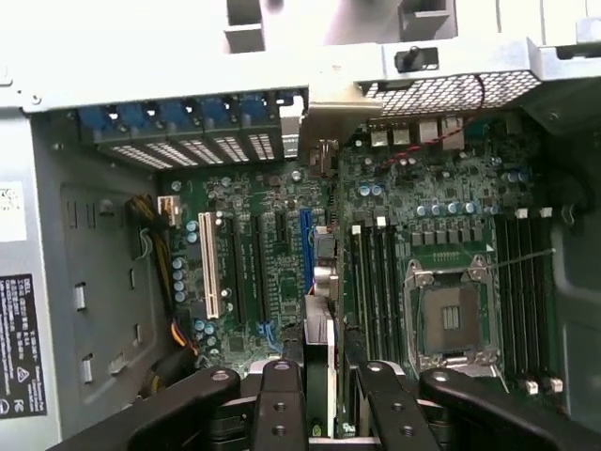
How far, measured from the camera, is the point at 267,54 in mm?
158

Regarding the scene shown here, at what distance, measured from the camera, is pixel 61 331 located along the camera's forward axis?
0.17 m

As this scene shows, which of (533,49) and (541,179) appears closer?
(533,49)

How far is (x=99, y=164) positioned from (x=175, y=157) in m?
0.05

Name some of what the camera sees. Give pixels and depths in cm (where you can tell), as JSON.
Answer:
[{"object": "case", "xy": [470, 60], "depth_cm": 16.0}, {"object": "graphics card", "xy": [322, 282]}]

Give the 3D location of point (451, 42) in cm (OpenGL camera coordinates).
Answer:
(6.6, 8.2, -16.0)

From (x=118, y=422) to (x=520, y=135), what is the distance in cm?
34.5

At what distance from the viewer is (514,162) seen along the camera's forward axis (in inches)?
12.18

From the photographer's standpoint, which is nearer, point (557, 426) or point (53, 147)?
point (557, 426)

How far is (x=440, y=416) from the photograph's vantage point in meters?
0.10

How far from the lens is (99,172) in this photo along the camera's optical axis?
0.713 ft

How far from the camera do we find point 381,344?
0.31m

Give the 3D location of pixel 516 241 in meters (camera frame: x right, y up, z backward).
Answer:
(0.182, -0.010, -0.308)

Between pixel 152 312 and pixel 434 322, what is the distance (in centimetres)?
22.6

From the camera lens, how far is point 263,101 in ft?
0.63

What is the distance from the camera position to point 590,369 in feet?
0.92

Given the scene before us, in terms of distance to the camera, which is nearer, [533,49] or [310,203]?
[533,49]

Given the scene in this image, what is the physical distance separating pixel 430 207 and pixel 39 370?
280 mm
